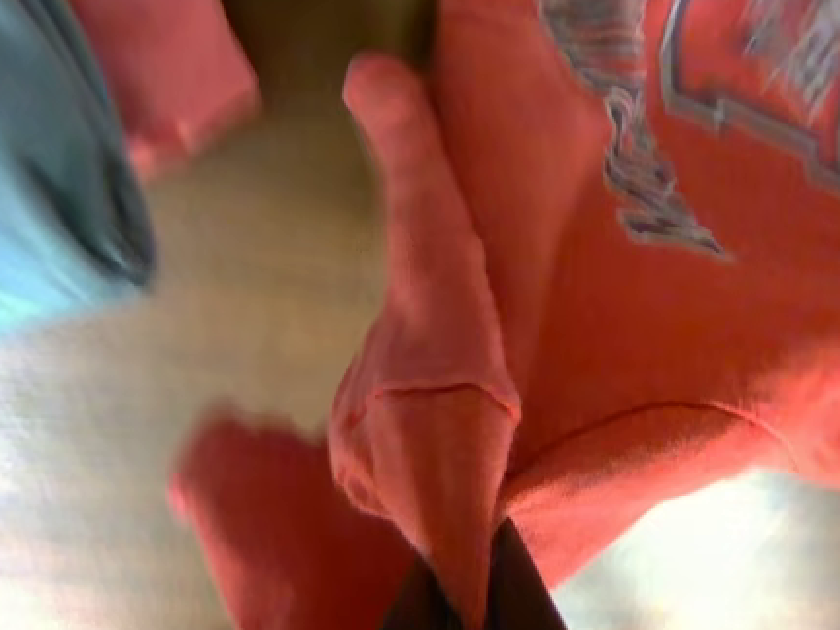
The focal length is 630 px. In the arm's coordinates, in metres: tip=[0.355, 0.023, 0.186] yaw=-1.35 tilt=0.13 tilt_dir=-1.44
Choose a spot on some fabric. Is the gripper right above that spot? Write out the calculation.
Fabric: pixel (2, 240)
Where the gripper would land: (419, 200)
Offset right in the image ≈ -0.107 m
Offset up in the image ≈ 0.021 m, ignoring height (the point only appears below the landing spot because of the viewpoint)
Image right, in the arm's axes = (cos(yaw), sin(yaw)) = (cos(-1.35), sin(-1.35)) = (0.219, -0.976)
Image up, in the arm's axes = (-sin(yaw), cos(yaw)) = (0.976, 0.219)
Move = offset right · image right + offset up · image up = -0.107 · (0.219, -0.976) + 0.021 · (0.976, 0.219) = (-0.003, 0.109) m
Target = tip + move = (0.355, 0.023) + (-0.003, 0.109) = (0.352, 0.132) m
Length of the move = √((-0.003)² + 0.109²) = 0.109 m
Lined up (within 0.02 m)? 0.109 ≥ 0.02, so no
